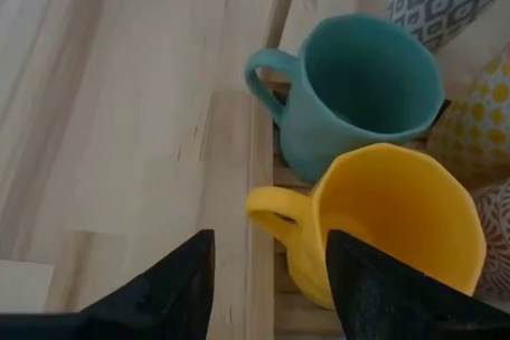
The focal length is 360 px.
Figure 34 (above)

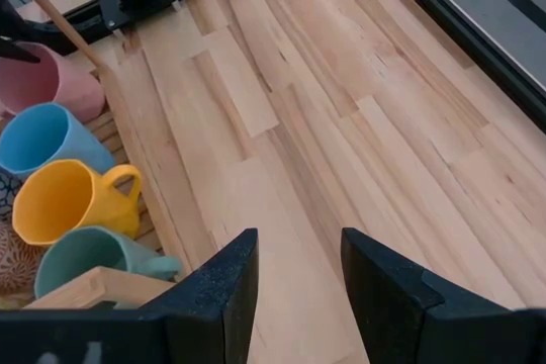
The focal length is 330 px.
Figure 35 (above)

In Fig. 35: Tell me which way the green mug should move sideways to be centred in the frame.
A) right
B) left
A
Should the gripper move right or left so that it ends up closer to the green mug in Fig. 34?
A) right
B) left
A
